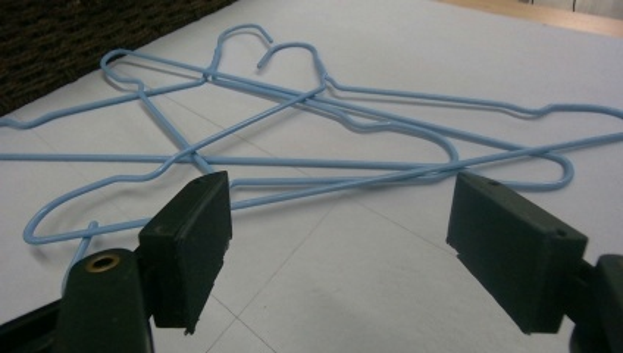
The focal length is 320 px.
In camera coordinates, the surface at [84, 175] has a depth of 8.8 inches.
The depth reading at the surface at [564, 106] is 9.5 inches.
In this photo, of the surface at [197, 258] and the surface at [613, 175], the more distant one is the surface at [613, 175].
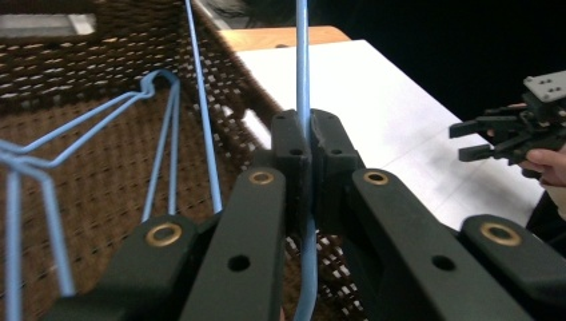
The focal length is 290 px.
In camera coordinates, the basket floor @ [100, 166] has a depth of 10.9 inches.
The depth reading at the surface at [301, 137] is 3.9 inches.
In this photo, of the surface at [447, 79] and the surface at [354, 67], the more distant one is the surface at [447, 79].
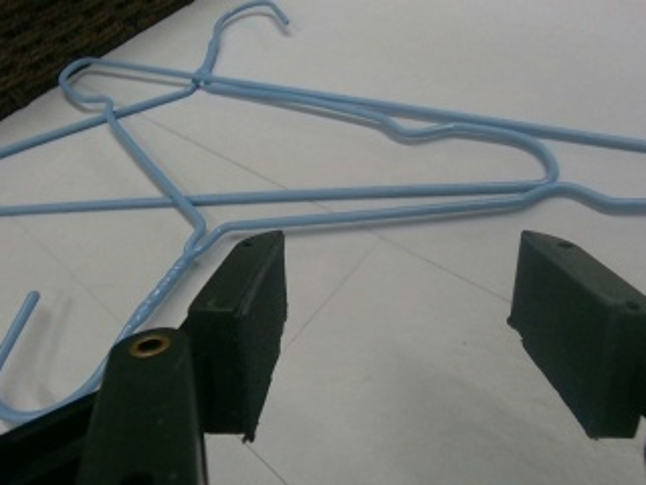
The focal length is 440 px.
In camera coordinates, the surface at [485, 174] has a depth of 7.5 inches.
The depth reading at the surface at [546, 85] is 8.5 inches.
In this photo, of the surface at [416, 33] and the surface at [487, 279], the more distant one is the surface at [416, 33].
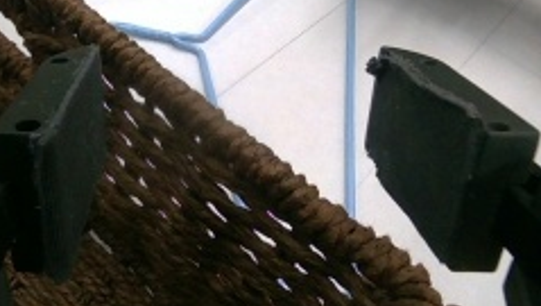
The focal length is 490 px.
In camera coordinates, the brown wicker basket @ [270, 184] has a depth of 4.8 inches.
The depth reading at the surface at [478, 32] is 14.9 inches.
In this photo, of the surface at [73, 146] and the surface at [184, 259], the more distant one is the surface at [184, 259].
